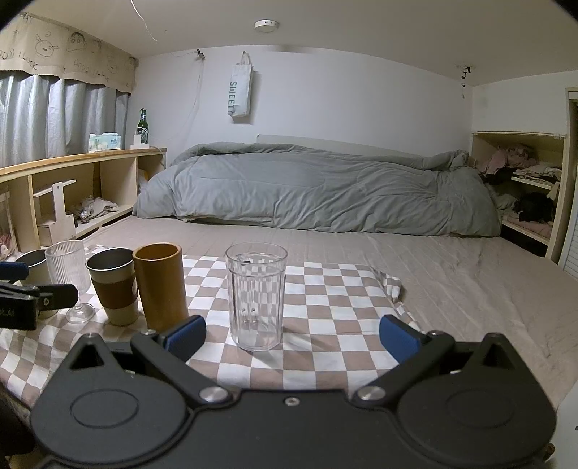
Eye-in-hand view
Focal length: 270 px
What is the depth value of point (404, 137) (cm)?

142

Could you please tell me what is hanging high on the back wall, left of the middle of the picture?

It is a light-coloured bag with lettering on it.

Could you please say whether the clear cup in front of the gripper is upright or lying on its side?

The clear cup is standing upright.

Tell me how far into the scene point (388, 93) sits, measured from the camera. [cm]

133

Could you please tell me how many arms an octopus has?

An octopus has eight arms.

Give me the depth of the point at (161, 285). [cm]

32

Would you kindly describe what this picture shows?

A robot gripper with blue-tipped fingers faces several cups on a brown and white checked cloth, with grey bedding, wooden shelves and a curtained window behind them.

